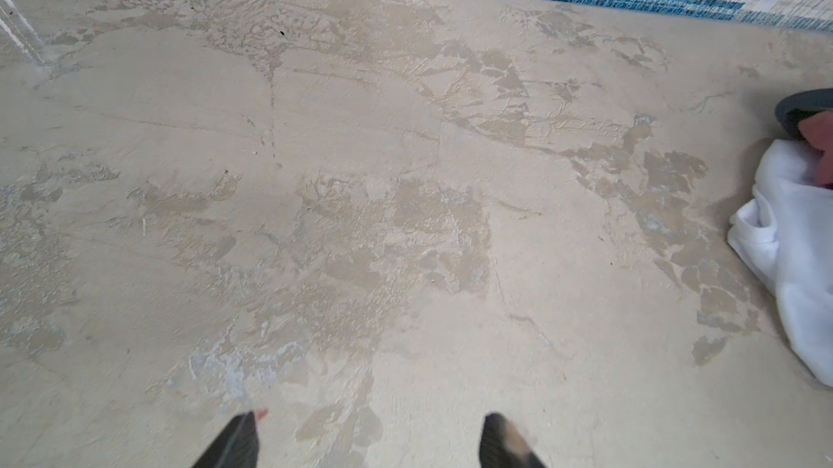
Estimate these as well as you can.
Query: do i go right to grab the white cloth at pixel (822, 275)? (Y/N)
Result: Y
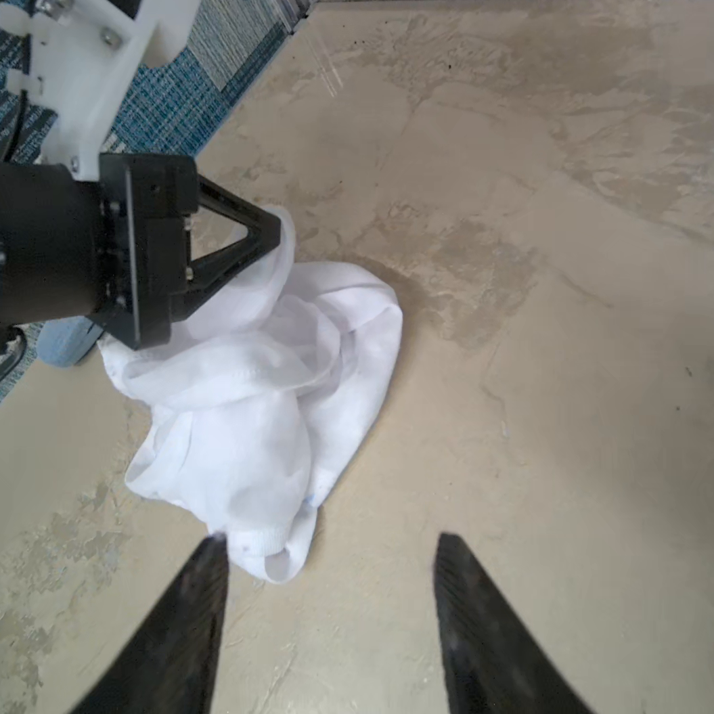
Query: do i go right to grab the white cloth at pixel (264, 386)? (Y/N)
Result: N
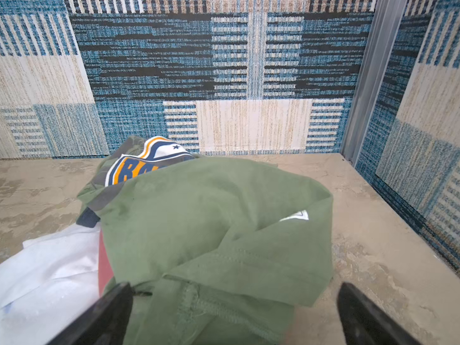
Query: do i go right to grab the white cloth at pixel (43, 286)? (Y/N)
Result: N
